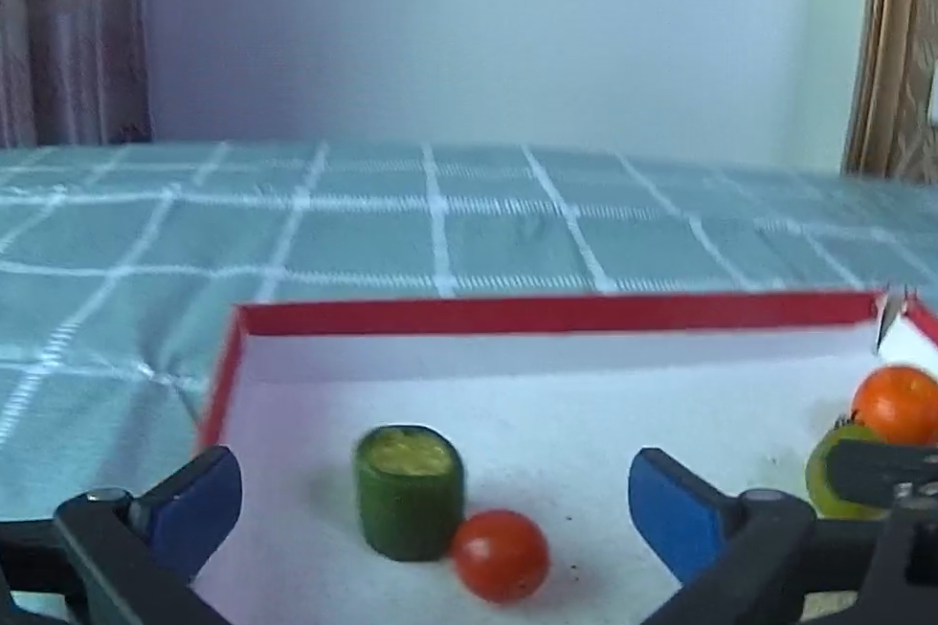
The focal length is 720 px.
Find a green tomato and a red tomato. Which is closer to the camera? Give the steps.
Green tomato: at (815, 475), depth: about 21.6 cm
Red tomato: at (502, 557), depth: about 18.0 cm
Depths: 18.0 < 21.6
Closer: red tomato
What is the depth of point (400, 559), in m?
0.199
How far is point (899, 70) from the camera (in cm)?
85.3
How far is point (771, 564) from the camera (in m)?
0.076
